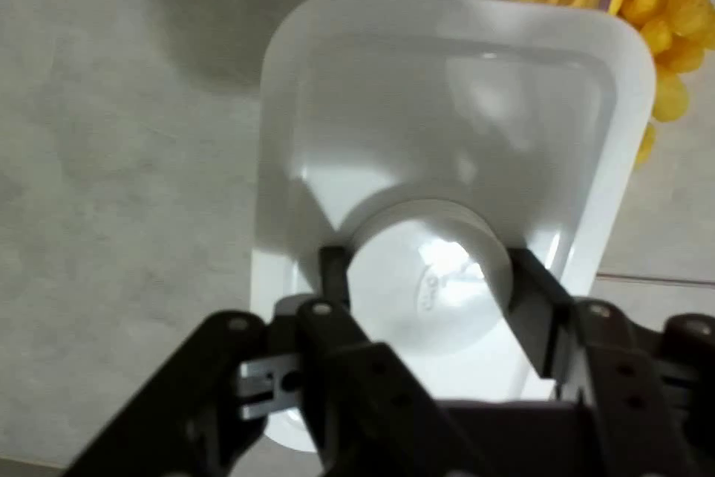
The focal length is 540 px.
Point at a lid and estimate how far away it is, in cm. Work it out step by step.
Pixel: (440, 162)
Edge pixels: (258, 176), (615, 214)
Apparent size = sqrt((615 - 258)**2 + (214 - 176)**2) = 359 px
Physical size ~ 11.5 cm
Depth = focal length * physical size / apparent size = 540 * 11.5 / 359 = 17.3 cm
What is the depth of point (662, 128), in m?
0.35
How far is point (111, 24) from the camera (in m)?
0.34
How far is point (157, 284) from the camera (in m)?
0.43
